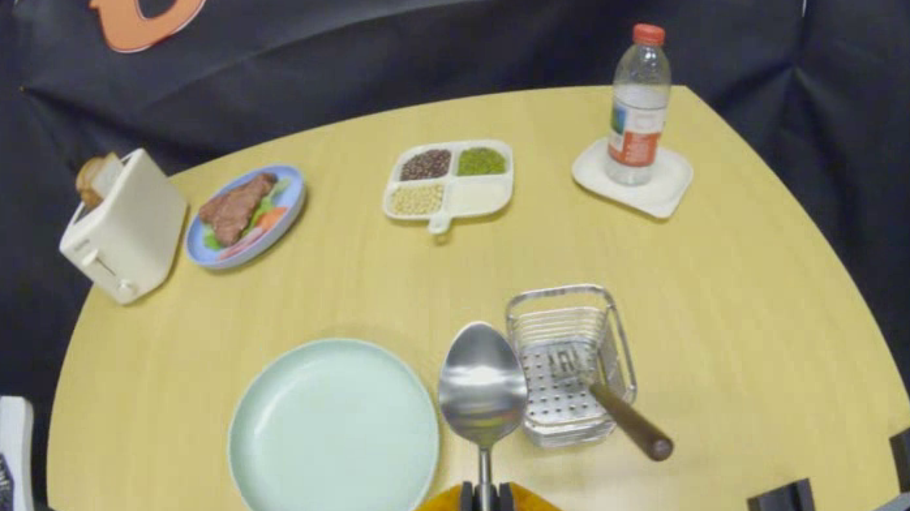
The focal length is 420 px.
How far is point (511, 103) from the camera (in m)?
0.611
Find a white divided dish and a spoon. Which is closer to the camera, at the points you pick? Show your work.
White divided dish: pixel (476, 196), depth ≈ 46.6 cm
Spoon: pixel (483, 381), depth ≈ 14.8 cm
Comparison: 14.8 < 46.6
Answer: spoon
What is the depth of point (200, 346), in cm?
39.5
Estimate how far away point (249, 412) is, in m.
0.321
